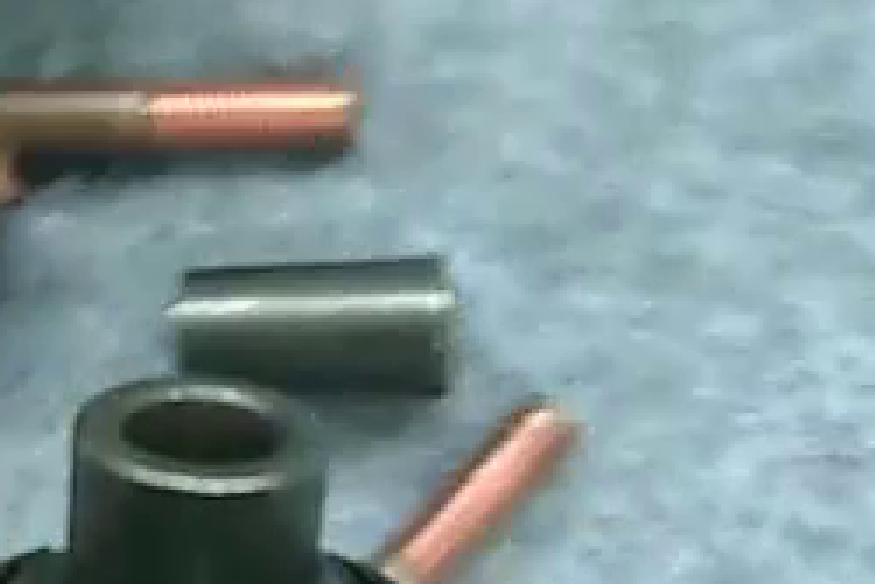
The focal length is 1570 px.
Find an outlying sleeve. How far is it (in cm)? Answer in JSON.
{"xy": [313, 323], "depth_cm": 19.7}
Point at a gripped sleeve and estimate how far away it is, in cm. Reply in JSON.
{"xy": [197, 508], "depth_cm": 10.6}
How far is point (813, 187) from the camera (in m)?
0.20
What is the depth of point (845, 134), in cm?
19.8
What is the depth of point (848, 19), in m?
0.20
